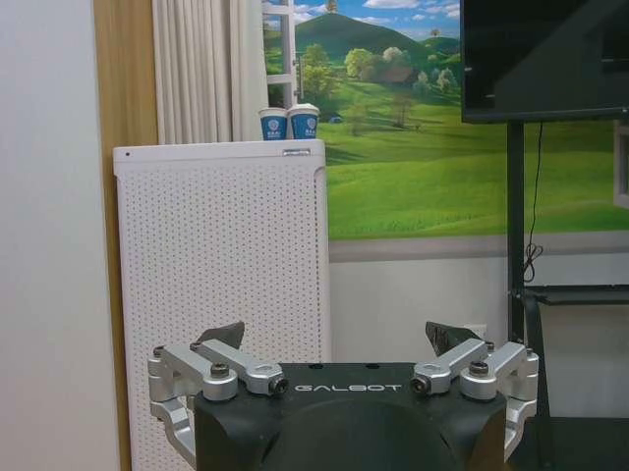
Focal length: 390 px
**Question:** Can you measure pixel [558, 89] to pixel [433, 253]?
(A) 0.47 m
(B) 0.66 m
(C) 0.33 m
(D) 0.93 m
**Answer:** B

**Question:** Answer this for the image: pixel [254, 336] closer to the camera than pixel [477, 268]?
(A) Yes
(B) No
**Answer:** A

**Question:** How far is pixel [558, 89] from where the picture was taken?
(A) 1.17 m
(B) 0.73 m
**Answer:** A

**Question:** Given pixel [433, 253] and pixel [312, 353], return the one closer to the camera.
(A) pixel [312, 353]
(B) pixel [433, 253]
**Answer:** A

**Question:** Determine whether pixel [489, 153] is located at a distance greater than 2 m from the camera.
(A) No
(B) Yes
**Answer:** A

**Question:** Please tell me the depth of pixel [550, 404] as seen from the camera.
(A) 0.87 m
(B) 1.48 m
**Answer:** B

